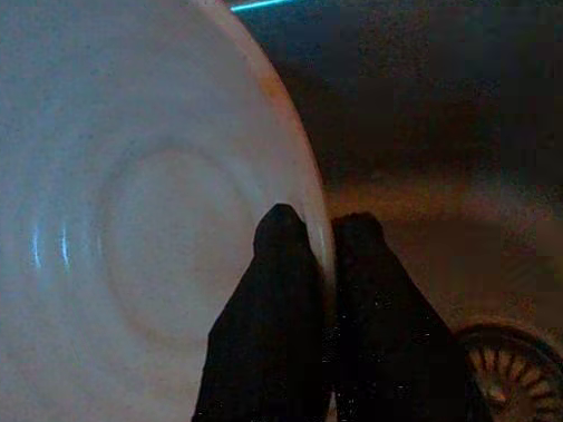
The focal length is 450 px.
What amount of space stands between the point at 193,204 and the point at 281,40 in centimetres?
17.9

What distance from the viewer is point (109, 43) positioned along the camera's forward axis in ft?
0.387

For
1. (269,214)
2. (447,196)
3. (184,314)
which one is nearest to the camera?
(269,214)

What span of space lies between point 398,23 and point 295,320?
247 millimetres

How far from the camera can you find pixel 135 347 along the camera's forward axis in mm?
146

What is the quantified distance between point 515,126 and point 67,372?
10.98 inches

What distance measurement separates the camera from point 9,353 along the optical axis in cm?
15.1

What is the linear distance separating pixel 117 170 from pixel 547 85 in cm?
24.6

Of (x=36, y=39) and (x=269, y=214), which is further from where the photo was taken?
(x=36, y=39)

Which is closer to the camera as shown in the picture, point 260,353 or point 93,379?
point 260,353

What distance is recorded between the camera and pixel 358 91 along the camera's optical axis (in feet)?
0.953

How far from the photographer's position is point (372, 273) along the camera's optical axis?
7.2 centimetres

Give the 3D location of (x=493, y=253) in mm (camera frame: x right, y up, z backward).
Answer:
(149, -30, -311)

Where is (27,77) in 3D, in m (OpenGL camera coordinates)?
(-0.075, 0.040, -0.130)

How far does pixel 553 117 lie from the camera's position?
0.862 feet

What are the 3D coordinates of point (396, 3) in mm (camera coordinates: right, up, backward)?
(68, 124, -259)

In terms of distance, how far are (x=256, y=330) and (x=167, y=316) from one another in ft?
0.284

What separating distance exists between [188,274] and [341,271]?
0.236 ft

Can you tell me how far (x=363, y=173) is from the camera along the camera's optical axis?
13.02 inches

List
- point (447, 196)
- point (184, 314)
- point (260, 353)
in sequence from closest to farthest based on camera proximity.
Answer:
point (260, 353)
point (184, 314)
point (447, 196)

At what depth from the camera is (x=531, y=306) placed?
0.955ft

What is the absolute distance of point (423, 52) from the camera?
27.0 cm

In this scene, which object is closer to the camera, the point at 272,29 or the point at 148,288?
the point at 148,288
